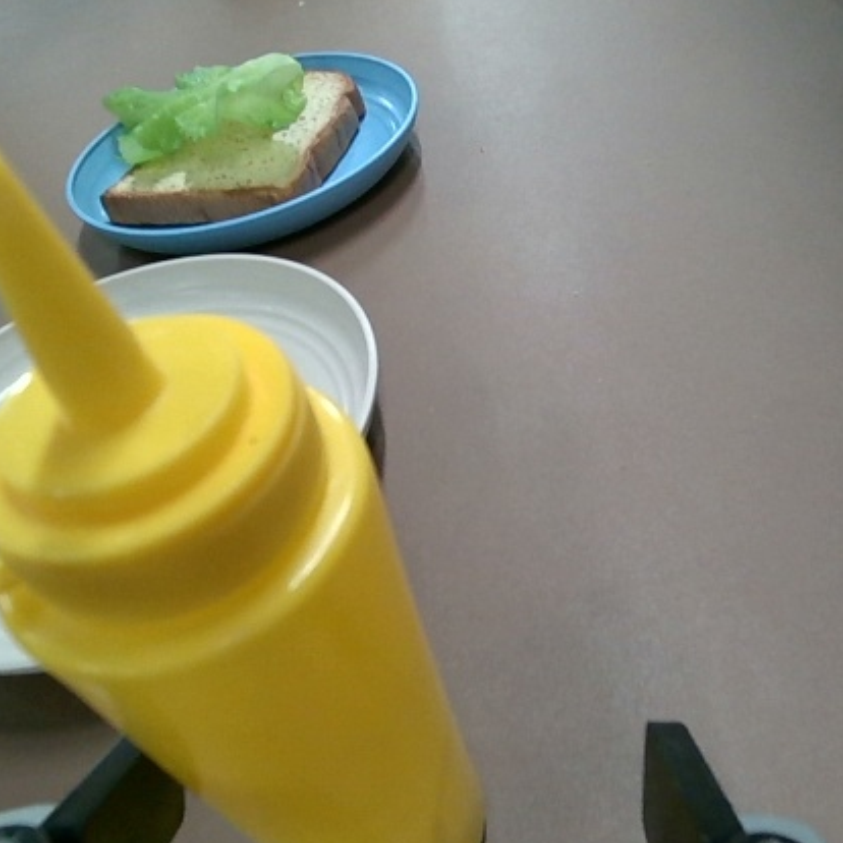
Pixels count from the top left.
Operator: How much should the hand move in the plane normal to the approach direction to point right at the blue plate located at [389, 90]? [metres]
Robot: 0.035 m left and 0.237 m up in the end effector's frame.
Operator: how far forward must the claw go to be level with the blue plate
[metres]
Robot: Looks like 0.330 m.
Operator: Give me the depth of the yellow squeeze bottle. [metres]
Robot: Looks like 0.077 m.
Operator: Left of the end effector or right of it, where's the yellow squeeze bottle?
Robot: I'm going with left.
